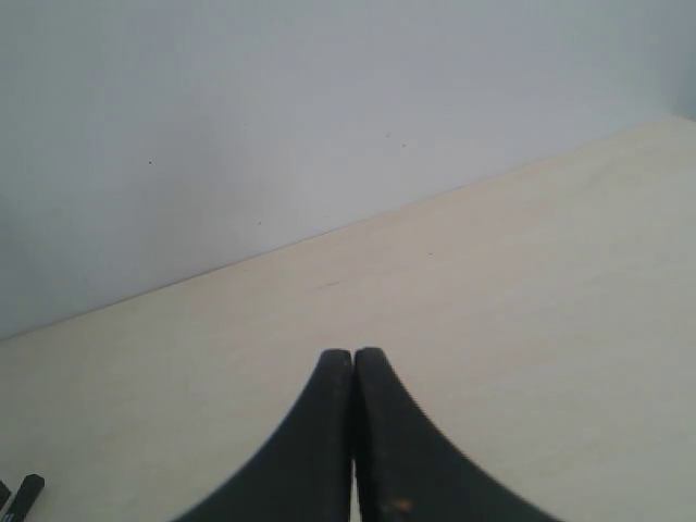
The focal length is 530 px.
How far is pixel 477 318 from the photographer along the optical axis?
437 mm

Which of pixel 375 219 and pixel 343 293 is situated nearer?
pixel 343 293

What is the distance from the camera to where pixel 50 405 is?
0.53 meters

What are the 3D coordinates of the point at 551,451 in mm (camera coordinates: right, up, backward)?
(116, -120, -305)

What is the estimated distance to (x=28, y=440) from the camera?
48.7 centimetres

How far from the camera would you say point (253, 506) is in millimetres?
63

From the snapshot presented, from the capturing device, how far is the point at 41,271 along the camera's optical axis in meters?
0.67

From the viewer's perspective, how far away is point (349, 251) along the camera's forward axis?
24.46 inches

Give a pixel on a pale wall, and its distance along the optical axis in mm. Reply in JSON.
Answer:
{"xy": [325, 108], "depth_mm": 624}

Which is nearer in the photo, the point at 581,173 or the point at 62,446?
the point at 62,446

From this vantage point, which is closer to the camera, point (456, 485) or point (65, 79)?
point (456, 485)

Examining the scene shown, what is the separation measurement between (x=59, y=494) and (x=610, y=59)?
2.294ft

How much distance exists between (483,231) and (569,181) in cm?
12.6

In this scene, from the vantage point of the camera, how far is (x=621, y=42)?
0.63m

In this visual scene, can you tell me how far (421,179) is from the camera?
2.190ft

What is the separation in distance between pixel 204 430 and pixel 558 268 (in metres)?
0.32

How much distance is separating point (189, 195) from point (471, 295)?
36.8 cm

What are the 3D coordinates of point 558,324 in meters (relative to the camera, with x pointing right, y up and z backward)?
(0.157, -0.063, -0.399)
